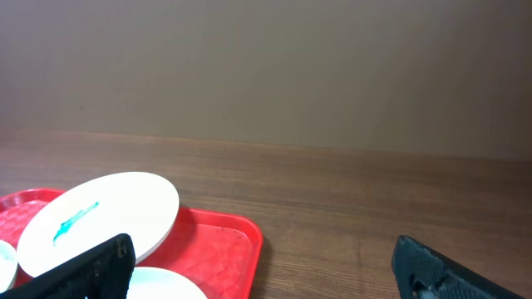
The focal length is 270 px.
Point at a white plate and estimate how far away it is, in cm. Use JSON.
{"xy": [128, 200], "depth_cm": 39.9}
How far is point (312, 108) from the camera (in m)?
0.576
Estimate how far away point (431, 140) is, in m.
0.563
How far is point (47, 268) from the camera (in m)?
0.294
